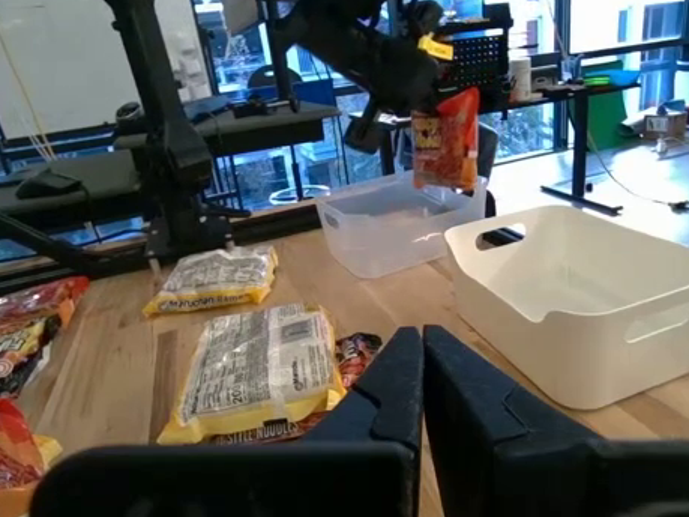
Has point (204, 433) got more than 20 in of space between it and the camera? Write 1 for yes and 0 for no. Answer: 0
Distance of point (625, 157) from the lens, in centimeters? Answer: It's 402.0 cm away.
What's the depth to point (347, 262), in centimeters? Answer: Around 60.1 cm.
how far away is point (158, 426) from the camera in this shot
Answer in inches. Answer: Roughly 15.0 in.
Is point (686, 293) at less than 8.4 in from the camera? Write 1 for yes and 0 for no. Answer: 0
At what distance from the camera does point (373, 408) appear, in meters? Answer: 0.068 m or so.
